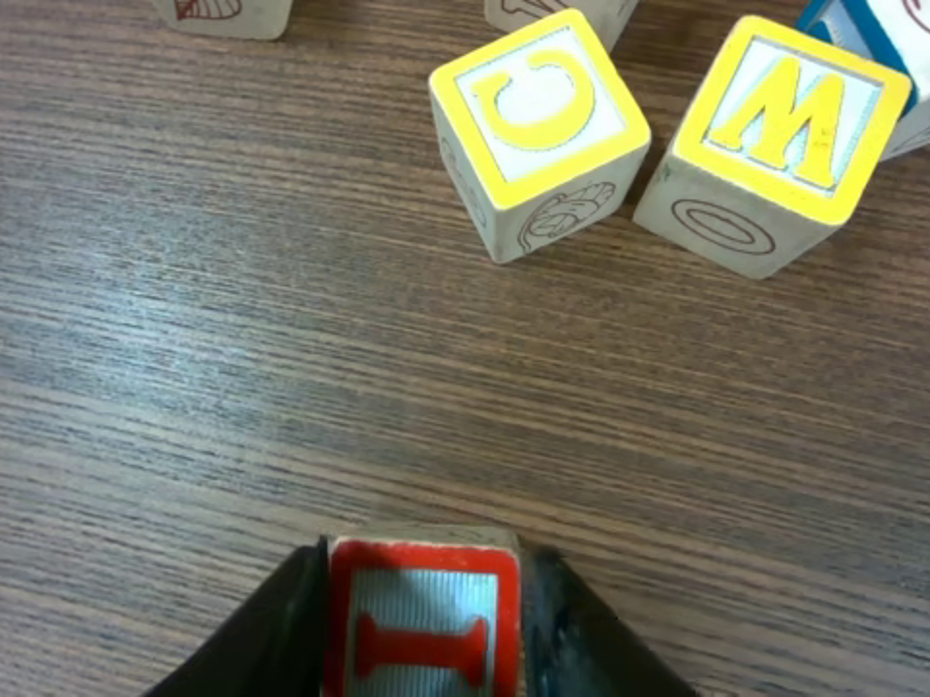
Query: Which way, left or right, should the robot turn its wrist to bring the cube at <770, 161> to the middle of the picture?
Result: right
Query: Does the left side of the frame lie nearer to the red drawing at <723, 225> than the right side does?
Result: no
